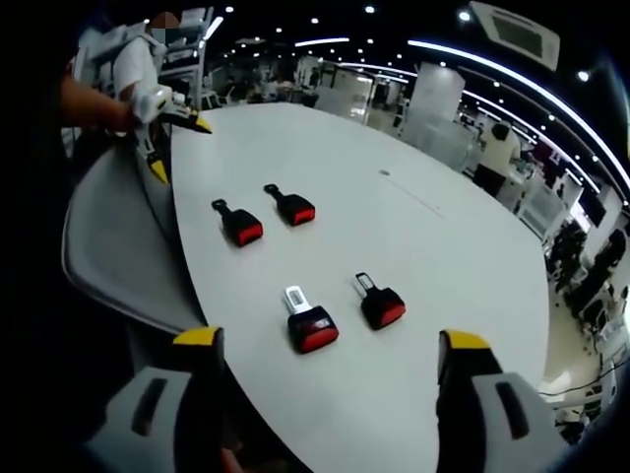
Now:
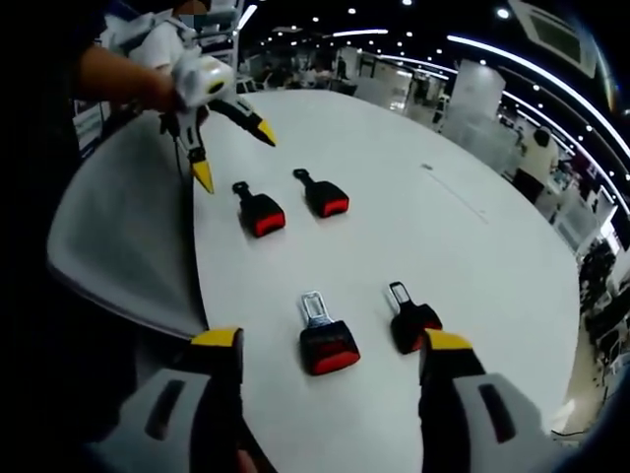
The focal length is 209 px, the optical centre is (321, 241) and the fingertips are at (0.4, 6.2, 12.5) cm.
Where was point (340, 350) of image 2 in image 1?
[322, 329]
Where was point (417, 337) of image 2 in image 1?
[384, 315]
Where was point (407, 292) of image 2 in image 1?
[371, 280]
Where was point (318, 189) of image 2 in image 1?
[288, 202]
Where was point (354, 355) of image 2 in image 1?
[334, 332]
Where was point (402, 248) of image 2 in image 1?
[364, 245]
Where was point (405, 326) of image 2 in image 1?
[372, 307]
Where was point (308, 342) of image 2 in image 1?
[295, 326]
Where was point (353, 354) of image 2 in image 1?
[333, 332]
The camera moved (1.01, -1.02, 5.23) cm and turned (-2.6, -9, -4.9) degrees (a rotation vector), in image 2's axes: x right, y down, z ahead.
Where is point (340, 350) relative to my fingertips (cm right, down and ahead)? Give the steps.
In image 1: (322, 329)
Lens distortion: too large to triangulate
Depth by eye ~ 17.1 cm
Right of the camera ~ 1.7 cm
Down from the camera ~ 9.9 cm
From the fingertips = (right, down, depth) - fingertips = (1.7, 9.9, 17.1) - (0.4, 6.2, 12.5) = (1.3, 3.7, 4.6) cm
Would closing now pinch that exact spot? no
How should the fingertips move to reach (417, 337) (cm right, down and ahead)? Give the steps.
In image 1: (384, 315)
Lens distortion: too large to triangulate
Depth by eye ~ 18.1 cm
Right of the camera ~ 9.9 cm
Down from the camera ~ 9.9 cm
From the fingertips = (right, down, depth) - fingertips = (9.9, 9.9, 18.1) - (0.4, 6.2, 12.5) = (9.5, 3.7, 5.6) cm
Would closing now pinch that exact spot? no
